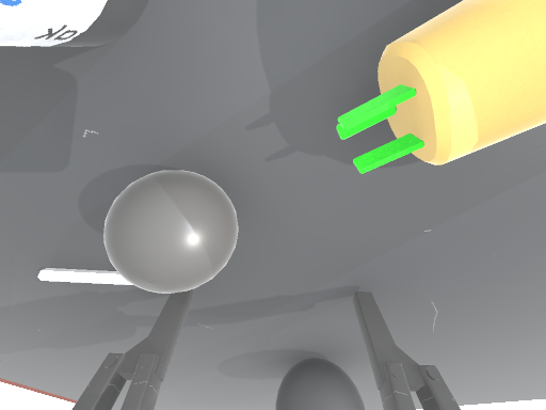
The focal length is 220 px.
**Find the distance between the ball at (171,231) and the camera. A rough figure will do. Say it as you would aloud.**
five centimetres

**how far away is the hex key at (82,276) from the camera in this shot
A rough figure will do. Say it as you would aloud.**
eleven centimetres

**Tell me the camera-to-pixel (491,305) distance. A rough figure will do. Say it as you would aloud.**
thirteen centimetres

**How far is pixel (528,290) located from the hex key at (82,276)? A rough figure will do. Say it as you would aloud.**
twenty-five centimetres

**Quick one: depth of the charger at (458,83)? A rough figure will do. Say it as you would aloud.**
four centimetres

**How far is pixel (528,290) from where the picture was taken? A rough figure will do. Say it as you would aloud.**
twelve centimetres

